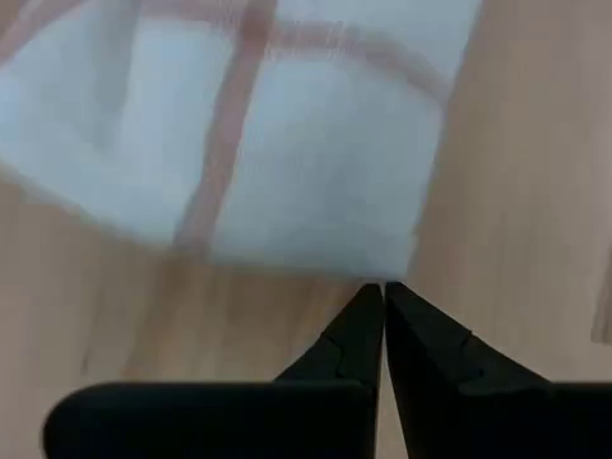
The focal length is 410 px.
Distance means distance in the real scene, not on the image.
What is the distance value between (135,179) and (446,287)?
0.098m

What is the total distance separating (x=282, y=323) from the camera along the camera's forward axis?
12.1 centimetres

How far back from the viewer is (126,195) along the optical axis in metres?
0.117

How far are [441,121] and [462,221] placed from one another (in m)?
0.033

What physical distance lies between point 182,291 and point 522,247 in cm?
10.9

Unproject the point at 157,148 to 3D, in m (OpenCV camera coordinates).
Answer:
(-0.040, -0.022, 0.117)

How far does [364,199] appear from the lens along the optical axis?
12.2cm

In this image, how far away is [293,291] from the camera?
12.0 centimetres

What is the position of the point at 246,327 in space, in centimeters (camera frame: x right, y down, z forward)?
(-1.7, 2.8, 12.1)

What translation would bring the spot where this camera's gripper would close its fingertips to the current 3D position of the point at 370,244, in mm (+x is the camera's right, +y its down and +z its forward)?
(-2, -16, 14)

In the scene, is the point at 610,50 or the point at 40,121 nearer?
the point at 40,121

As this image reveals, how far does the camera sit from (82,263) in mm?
118

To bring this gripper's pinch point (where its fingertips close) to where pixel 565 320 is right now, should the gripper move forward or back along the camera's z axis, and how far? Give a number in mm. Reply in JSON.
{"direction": "forward", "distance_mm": 27}

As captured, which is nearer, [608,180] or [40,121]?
[40,121]

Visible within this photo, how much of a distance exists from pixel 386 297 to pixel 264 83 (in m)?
0.068

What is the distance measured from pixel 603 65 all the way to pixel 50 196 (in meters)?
0.182

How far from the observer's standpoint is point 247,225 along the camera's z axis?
118 millimetres

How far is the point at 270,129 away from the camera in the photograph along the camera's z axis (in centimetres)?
11.8

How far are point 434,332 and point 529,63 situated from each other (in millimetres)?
110

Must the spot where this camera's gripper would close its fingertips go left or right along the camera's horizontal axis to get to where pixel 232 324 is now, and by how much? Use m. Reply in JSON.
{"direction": "left", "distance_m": 0.042}

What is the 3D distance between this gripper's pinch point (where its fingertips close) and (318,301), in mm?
22

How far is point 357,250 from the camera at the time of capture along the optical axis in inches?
4.78

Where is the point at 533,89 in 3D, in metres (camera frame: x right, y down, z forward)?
(0.078, -0.048, 0.134)

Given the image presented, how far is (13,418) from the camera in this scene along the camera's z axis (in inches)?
4.74
